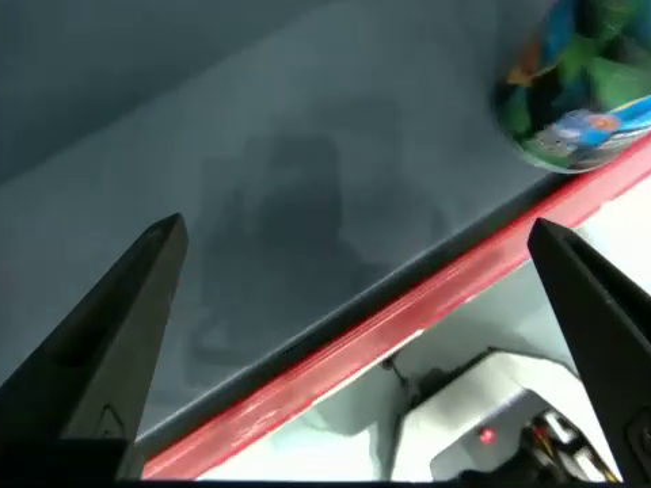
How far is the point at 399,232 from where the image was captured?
0.207 meters

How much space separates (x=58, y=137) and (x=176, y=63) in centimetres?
7.0

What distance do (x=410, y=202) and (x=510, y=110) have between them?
0.062 m

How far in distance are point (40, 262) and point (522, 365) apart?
88.8 cm

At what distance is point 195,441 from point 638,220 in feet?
4.305

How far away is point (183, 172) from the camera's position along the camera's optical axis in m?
0.218

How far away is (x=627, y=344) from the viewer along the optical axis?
0.083 metres

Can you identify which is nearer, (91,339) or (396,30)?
(91,339)

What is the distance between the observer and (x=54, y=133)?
22.5cm

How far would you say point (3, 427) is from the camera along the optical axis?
6.5cm

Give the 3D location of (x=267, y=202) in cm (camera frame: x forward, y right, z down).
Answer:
(21.3, -2.7, -2.0)

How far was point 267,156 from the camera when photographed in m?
0.219

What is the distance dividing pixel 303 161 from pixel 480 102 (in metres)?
0.094

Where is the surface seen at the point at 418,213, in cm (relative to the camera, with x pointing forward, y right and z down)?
(20.9, 4.4, -1.4)

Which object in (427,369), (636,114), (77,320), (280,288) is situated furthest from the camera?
(427,369)

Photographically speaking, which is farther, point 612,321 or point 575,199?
point 575,199

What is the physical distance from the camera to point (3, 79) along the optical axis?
233mm

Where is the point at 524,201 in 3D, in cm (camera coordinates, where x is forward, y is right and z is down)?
(21.0, 9.4, -2.0)

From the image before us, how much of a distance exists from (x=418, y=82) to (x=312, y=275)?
0.369 feet

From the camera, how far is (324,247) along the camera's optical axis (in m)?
0.207

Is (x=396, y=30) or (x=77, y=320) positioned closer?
(x=77, y=320)

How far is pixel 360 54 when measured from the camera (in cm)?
23.1

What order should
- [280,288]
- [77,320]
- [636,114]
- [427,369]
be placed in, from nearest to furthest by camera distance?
[77,320] → [636,114] → [280,288] → [427,369]
